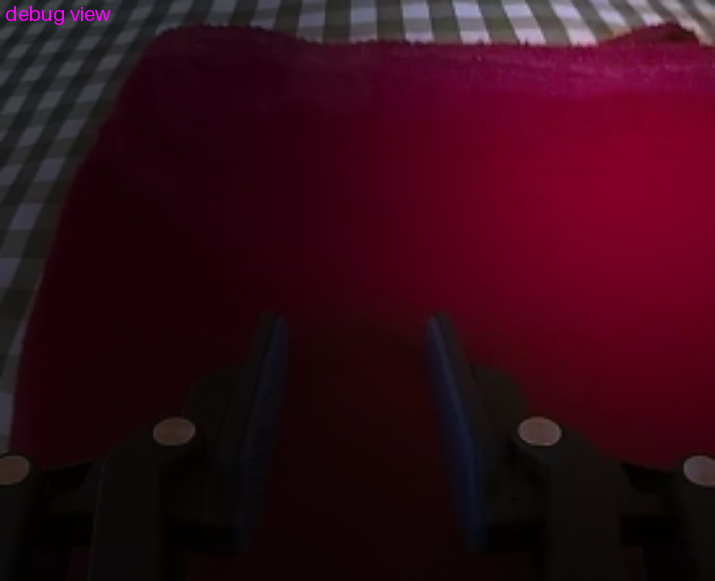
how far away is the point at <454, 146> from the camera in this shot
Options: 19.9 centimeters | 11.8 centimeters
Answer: 19.9 centimeters
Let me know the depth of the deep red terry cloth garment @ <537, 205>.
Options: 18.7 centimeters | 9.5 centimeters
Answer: 18.7 centimeters
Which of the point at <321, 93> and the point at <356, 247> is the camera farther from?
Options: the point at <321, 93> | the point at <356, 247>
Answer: the point at <321, 93>
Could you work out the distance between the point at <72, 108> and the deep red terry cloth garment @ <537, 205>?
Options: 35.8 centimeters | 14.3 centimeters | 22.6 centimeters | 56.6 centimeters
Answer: 22.6 centimeters
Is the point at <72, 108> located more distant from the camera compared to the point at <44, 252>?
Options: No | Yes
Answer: Yes
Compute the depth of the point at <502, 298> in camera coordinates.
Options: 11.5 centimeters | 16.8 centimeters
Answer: 16.8 centimeters
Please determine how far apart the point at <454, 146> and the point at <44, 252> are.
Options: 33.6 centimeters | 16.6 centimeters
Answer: 16.6 centimeters
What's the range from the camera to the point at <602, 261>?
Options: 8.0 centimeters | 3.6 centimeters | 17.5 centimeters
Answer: 17.5 centimeters
